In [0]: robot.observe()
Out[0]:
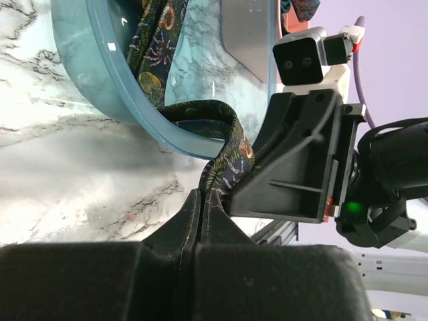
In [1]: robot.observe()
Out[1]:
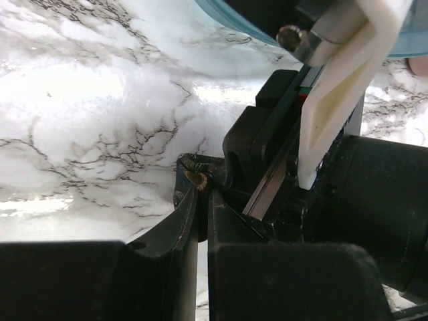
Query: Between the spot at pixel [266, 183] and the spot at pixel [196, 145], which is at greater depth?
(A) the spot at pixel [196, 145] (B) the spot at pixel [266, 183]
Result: (A) the spot at pixel [196, 145]
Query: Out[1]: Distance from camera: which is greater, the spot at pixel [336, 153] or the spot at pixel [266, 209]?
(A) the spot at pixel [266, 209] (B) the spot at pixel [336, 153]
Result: (B) the spot at pixel [336, 153]
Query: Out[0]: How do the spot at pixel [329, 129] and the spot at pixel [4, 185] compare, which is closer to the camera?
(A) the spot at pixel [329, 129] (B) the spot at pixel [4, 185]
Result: (B) the spot at pixel [4, 185]
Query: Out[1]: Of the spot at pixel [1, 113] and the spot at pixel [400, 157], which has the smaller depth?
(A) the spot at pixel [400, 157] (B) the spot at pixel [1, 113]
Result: (A) the spot at pixel [400, 157]
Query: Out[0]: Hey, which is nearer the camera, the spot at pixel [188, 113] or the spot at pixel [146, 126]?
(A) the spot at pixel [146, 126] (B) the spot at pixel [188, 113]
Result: (A) the spot at pixel [146, 126]
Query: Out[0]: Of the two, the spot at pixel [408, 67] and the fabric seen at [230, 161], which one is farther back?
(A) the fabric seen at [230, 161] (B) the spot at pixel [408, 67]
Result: (B) the spot at pixel [408, 67]
